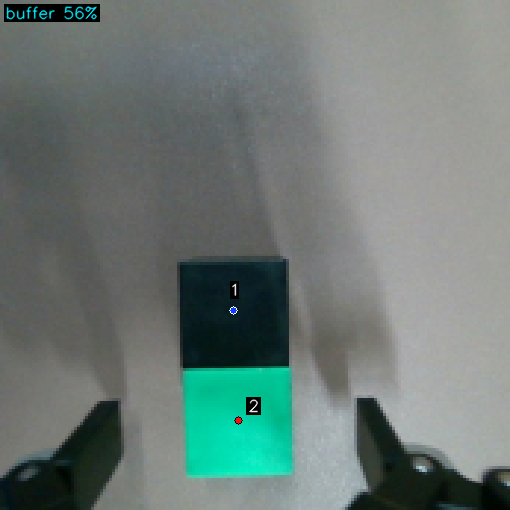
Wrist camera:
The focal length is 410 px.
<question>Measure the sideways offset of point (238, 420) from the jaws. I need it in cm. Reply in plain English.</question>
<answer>About 0.2 cm to the right.</answer>
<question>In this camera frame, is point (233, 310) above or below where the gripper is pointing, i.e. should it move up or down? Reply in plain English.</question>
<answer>Up, in its own frame.</answer>
